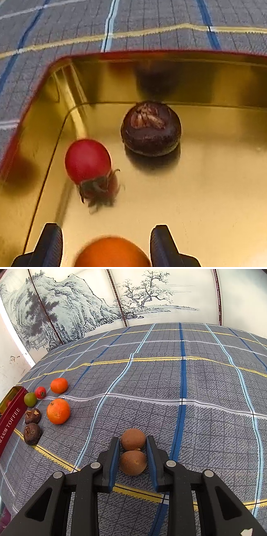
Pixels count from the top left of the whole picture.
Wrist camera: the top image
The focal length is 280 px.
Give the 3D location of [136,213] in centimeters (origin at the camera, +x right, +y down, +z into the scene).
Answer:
(0.2, 4.6, 15.7)

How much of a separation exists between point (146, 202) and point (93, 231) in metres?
0.035

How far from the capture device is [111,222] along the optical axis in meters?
0.156

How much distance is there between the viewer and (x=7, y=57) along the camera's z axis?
0.280 metres

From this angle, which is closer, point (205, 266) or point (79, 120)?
point (205, 266)

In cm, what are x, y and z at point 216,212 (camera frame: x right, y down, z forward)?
(4.9, 4.4, 15.2)

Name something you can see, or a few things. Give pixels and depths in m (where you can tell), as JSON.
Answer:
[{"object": "dark wrinkled water chestnut", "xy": [150, 128]}, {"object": "red cherry tomato", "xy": [88, 161], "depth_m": 0.153}]

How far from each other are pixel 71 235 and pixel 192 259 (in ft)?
0.286

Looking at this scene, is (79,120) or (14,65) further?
(14,65)

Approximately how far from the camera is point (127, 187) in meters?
0.168

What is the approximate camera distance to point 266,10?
0.279 meters

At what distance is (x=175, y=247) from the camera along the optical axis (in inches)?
3.78

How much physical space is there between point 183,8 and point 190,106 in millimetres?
154

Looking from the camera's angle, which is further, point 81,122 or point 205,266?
point 81,122

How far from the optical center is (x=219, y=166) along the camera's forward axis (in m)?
0.169

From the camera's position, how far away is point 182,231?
0.484 ft

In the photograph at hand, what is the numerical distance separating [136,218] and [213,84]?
9.9 centimetres

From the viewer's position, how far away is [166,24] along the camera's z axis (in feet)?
0.886
